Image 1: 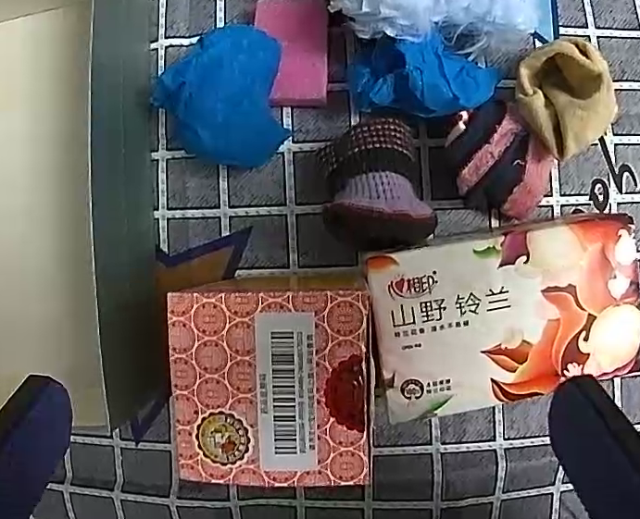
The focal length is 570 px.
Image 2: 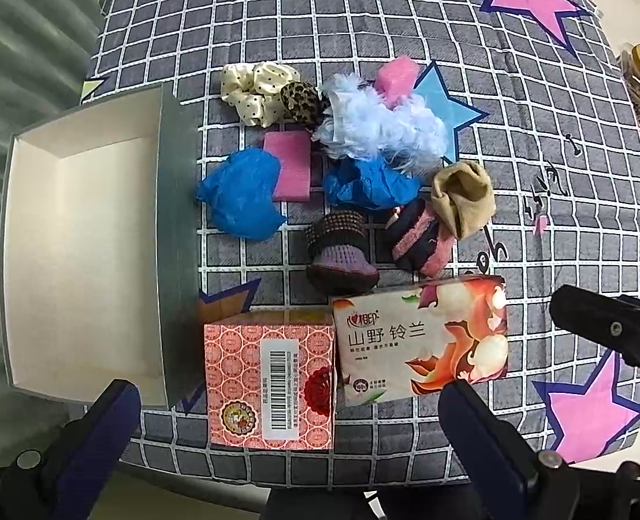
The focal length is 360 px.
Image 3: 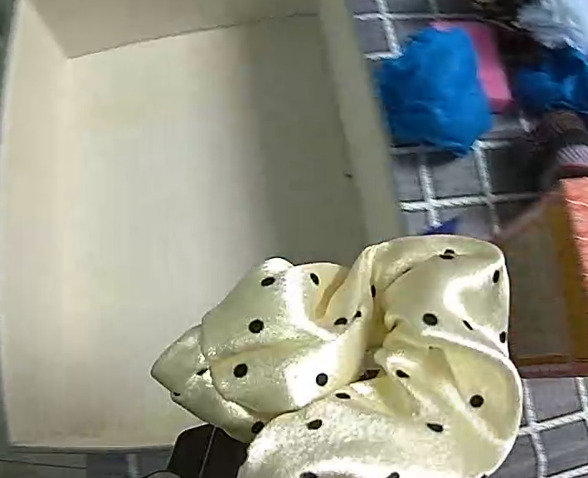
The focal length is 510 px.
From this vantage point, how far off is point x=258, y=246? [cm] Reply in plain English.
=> The depth is 31.7 centimeters.
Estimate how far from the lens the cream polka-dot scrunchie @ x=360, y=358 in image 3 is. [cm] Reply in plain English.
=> Depth: 8.4 centimeters.
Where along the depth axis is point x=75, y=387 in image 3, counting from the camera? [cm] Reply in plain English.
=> Close to 29.2 centimeters.
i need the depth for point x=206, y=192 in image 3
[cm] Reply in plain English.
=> Its depth is about 32.6 centimeters.
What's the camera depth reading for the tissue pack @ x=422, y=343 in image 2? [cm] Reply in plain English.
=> Depth: 27.4 centimeters.
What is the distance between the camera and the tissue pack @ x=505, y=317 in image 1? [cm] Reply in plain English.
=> Depth: 28.3 centimeters.
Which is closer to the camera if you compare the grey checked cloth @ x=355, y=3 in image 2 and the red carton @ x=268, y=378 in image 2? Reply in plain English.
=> The red carton is closer.
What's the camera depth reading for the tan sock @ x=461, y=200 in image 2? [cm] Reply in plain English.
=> Its depth is about 29.1 centimeters.
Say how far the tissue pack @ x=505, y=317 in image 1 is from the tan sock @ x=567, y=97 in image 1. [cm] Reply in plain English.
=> About 12.6 centimeters apart.
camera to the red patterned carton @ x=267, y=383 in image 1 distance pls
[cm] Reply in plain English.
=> It's about 20.8 centimeters away.
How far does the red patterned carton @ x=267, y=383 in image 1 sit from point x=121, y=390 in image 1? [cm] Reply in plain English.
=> Best guess: 11.8 centimeters.
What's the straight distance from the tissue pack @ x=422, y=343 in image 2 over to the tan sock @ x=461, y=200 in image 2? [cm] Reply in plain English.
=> I get 12.7 centimeters.
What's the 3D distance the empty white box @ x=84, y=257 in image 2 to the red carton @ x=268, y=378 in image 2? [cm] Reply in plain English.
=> Roughly 29.7 centimeters.
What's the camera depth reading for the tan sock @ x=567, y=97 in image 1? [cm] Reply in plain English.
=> It's 28.5 centimeters away.
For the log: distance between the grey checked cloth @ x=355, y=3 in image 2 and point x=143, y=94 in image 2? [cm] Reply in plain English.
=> Just about 28.5 centimeters.
